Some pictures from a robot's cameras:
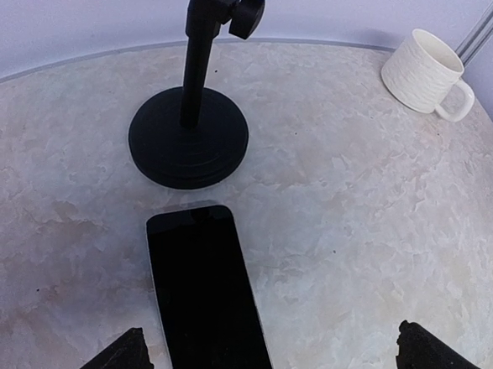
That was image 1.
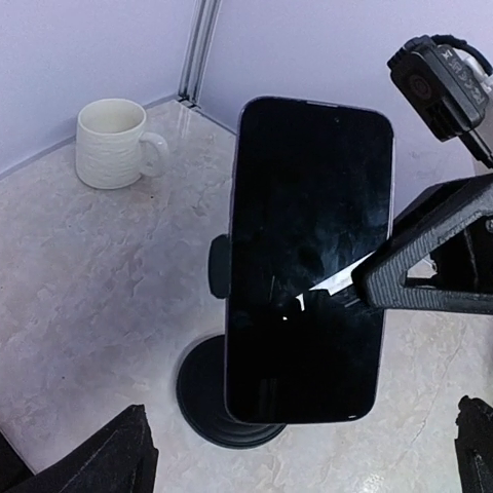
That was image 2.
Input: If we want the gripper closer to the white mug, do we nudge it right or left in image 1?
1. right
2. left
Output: 1. right
